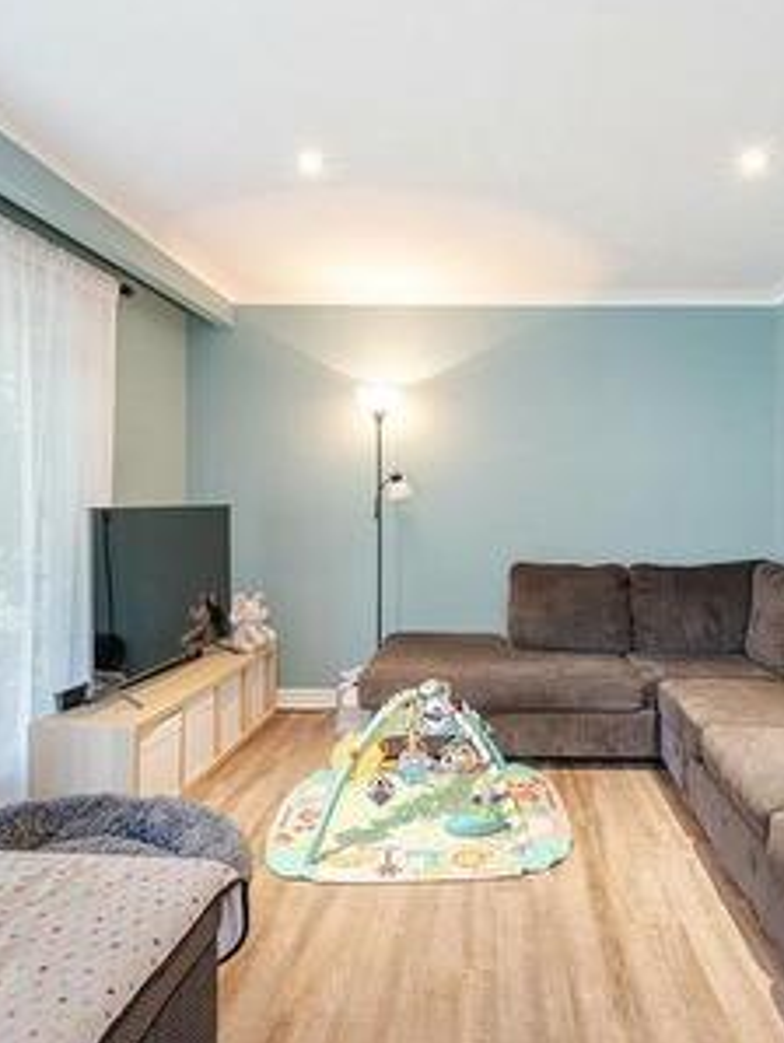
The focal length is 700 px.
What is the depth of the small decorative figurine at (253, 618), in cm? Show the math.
Edge pixels: (253, 591), (253, 651)
Actual size ≈ 34.6 cm
Size in the image = 651 − 591 = 60 px
Distance from the camera = focal length × actual size / size in the image = 700 × 34.6 / 60 = 403.7 cm
